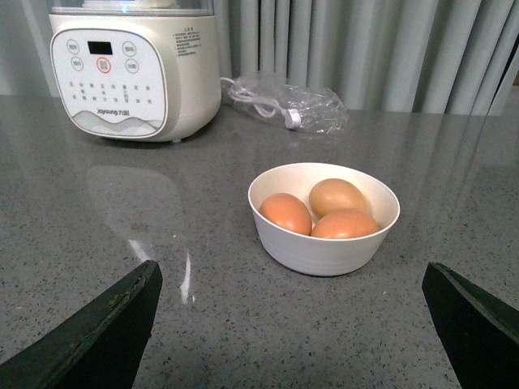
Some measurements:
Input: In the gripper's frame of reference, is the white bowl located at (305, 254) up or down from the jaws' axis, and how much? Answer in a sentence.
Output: The up/down move of the end effector in its own frame that lines it up with the white bowl located at (305, 254) is 7.7 centimeters down.
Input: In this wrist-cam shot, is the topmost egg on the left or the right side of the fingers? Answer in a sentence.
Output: Compared with the jaws, the topmost egg is off to the right.
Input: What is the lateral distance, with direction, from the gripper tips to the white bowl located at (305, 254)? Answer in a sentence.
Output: The left/right gap between the gripper fingers and the white bowl measures 2.3 centimeters to the right.
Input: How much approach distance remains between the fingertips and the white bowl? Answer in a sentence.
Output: Moving straight along its axis, the tool tip reaches the level of the white bowl after 10.0 centimeters.
